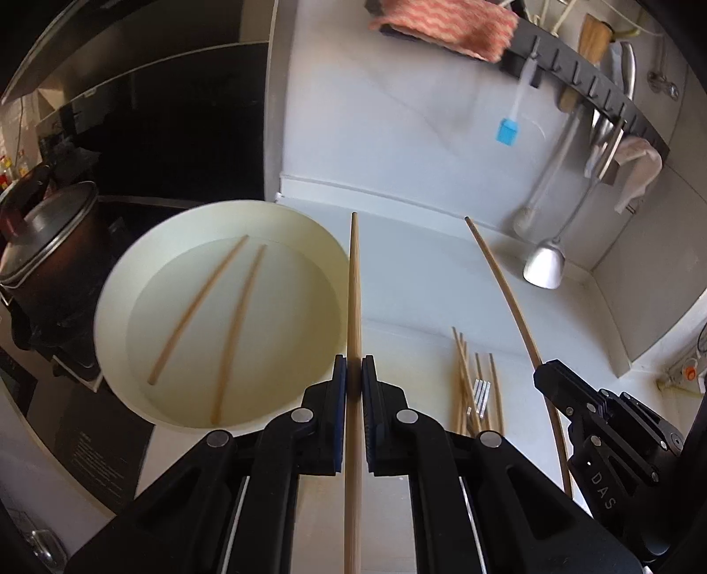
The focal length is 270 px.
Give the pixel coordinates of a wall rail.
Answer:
(587, 84)

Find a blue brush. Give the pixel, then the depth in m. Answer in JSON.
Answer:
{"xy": [507, 130], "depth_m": 0.285}

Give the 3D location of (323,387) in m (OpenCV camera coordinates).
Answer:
(-0.011, 0.035, 0.097)

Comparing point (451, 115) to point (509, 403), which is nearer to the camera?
point (509, 403)

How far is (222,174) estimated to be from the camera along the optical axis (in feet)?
1.268

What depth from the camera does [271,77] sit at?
27.0 centimetres

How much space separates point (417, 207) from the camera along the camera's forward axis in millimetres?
470

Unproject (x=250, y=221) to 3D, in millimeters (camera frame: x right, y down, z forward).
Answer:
(-141, -101, 345)

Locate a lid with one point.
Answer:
(48, 238)

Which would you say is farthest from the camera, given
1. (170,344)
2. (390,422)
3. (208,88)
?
(208,88)

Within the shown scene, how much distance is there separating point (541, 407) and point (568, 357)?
14.7cm

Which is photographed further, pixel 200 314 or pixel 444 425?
pixel 200 314

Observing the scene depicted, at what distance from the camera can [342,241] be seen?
0.426m

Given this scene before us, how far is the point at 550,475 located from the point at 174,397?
1.439 ft

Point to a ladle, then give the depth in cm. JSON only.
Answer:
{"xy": [545, 264], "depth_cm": 41.2}

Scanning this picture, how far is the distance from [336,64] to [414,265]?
0.349m

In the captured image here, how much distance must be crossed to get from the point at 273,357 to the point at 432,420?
8.45 inches

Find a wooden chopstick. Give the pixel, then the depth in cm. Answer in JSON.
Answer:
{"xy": [354, 287], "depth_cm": 15.4}

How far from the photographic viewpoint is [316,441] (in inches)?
2.82

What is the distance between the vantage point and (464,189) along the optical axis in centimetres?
43.5

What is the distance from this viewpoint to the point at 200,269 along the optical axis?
0.313m

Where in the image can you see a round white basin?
(110, 309)

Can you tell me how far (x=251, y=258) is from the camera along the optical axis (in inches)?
13.26
